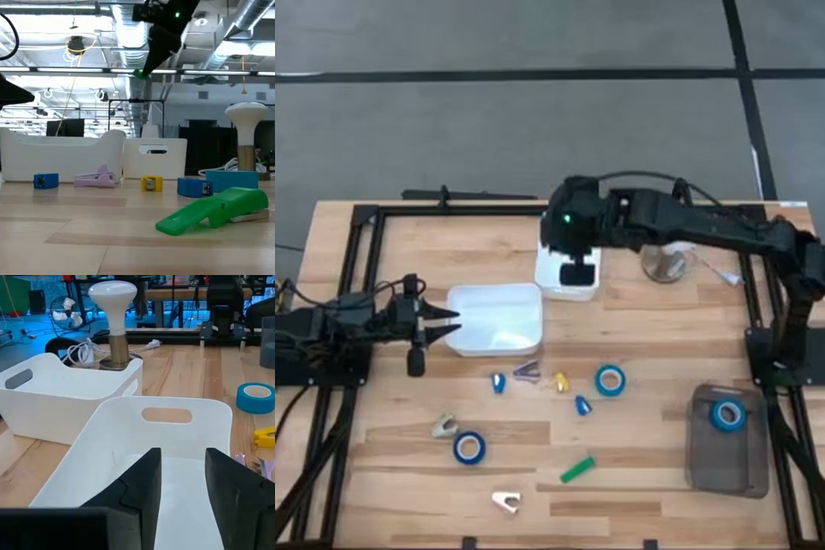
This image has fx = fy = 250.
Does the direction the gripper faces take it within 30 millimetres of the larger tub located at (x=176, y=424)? nope
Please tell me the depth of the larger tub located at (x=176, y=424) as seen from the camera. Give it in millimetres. 281
